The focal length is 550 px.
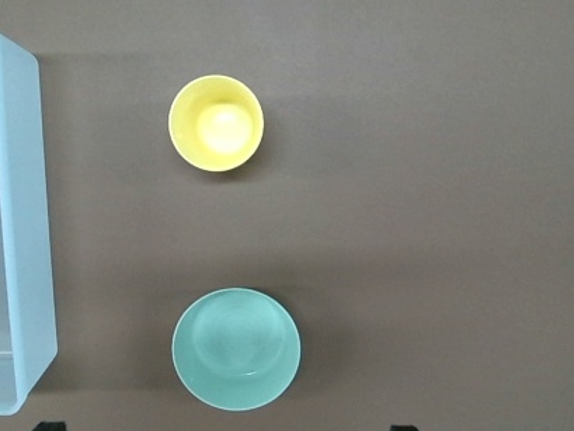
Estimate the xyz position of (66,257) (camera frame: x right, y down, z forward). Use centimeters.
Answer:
(-22.0, 4.2, 53.1)

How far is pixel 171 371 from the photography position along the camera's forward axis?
1.802 feet

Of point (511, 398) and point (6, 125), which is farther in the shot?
point (511, 398)

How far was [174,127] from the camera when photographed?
45.1 centimetres

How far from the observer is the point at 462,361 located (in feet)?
1.83

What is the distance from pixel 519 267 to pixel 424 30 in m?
0.25

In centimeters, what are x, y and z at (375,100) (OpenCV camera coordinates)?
(8.3, -10.9, 52.1)

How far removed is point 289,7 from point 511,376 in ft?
1.40

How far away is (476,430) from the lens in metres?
0.57

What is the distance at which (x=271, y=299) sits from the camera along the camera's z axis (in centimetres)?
52.5

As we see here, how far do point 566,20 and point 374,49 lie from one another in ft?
0.59

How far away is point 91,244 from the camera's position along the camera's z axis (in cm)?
53.1

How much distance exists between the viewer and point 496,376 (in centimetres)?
56.0

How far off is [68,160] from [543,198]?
46.4 centimetres

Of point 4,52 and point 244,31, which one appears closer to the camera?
point 4,52

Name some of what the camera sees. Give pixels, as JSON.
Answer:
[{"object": "clear plastic bin", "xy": [23, 208]}]

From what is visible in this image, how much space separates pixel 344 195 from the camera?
532 millimetres

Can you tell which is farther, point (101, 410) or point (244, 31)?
point (101, 410)
